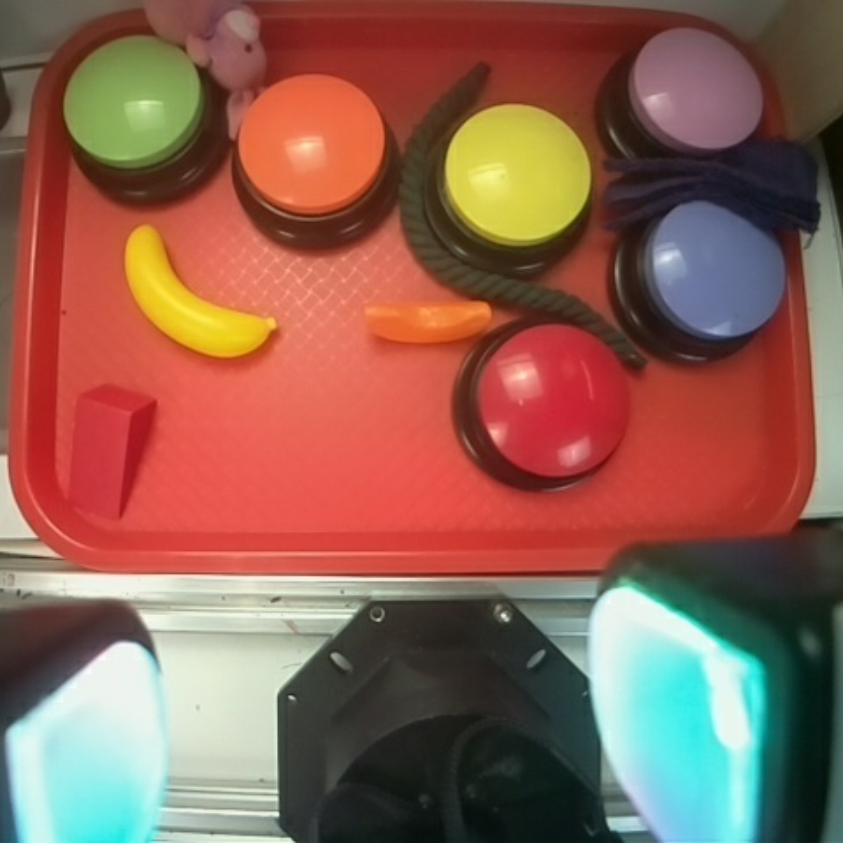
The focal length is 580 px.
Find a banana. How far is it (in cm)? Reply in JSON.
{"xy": [195, 315], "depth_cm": 27.5}
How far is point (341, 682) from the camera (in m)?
0.253
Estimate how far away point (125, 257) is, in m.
0.298
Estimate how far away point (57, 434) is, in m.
0.292
